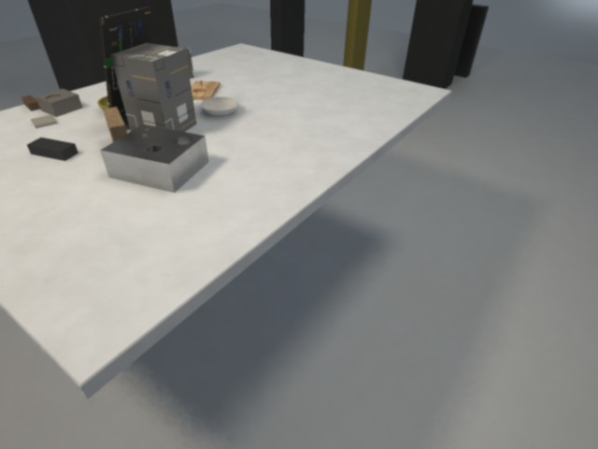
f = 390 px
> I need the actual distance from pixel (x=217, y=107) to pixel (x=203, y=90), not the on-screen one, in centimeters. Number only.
13
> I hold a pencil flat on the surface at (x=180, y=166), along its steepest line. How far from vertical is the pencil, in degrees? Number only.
0
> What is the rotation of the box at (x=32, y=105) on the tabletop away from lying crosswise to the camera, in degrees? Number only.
47
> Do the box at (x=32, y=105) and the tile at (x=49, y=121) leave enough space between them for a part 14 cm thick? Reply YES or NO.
NO
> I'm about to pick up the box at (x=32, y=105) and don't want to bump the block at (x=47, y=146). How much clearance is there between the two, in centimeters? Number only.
23
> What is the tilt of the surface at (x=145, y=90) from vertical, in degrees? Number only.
0
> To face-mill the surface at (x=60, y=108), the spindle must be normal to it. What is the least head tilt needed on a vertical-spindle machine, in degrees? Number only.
90
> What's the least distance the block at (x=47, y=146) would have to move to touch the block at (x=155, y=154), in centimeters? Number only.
13
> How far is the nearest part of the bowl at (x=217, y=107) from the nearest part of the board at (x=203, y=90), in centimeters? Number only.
4
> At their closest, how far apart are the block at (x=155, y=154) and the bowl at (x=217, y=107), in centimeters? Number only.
20
